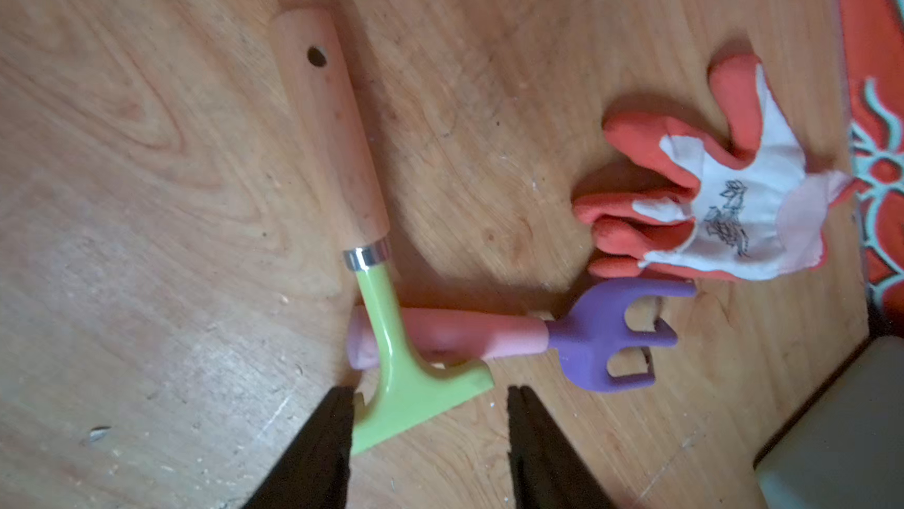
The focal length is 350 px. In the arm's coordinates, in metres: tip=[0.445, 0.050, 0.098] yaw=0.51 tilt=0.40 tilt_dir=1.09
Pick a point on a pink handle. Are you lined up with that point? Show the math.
Pink handle: pixel (453, 336)
Where the gripper would land: (383, 306)
Gap right in the picture: about 0.034 m
Gap up in the picture: about -0.026 m
Picture right, in the arm's axes = (cos(yaw), sin(yaw)) = (cos(0.51), sin(0.51)) = (0.873, 0.488)
Picture up, in the arm's axes = (-sin(yaw), cos(yaw)) = (-0.488, 0.873)
Move = gap right * picture right + gap up * picture up = 0.034 * (0.873, 0.488) + (-0.026) * (-0.488, 0.873) = (0.042, -0.006) m
Target = tip + move = (0.445, 0.050) + (0.042, -0.006) = (0.487, 0.044) m
Length of the move = sqrt(0.042^2 + (-0.006)^2) = 0.042 m
Lined up (within 0.02 m)? 0.042 >= 0.02, so no
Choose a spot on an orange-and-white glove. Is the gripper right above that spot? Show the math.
Orange-and-white glove: pixel (735, 223)
Where the gripper would land: (383, 306)
Gap right in the picture: about 0.225 m
Gap up in the picture: about 0.006 m
Picture right, in the arm's axes = (cos(yaw), sin(yaw)) = (cos(0.51), sin(0.51)) = (0.873, 0.488)
Picture up, in the arm's axes = (-sin(yaw), cos(yaw)) = (-0.488, 0.873)
Move = gap right * picture right + gap up * picture up = 0.225 * (0.873, 0.488) + 0.006 * (-0.488, 0.873) = (0.193, 0.115) m
Target = tip + move = (0.445, 0.050) + (0.193, 0.115) = (0.638, 0.165) m
Length of the move = sqrt(0.193^2 + 0.115^2) = 0.225 m
Lined up (within 0.02 m)? 0.225 >= 0.02, so no
